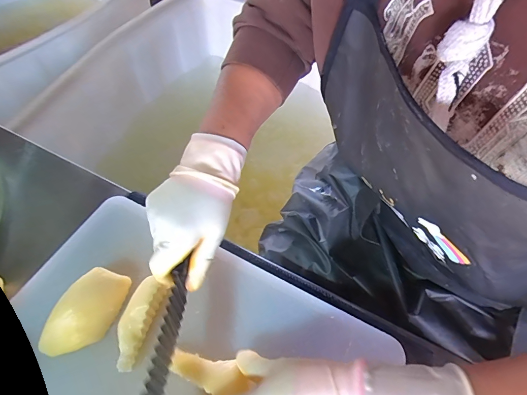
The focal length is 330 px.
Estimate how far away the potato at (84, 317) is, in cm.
32.7
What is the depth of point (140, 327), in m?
0.311
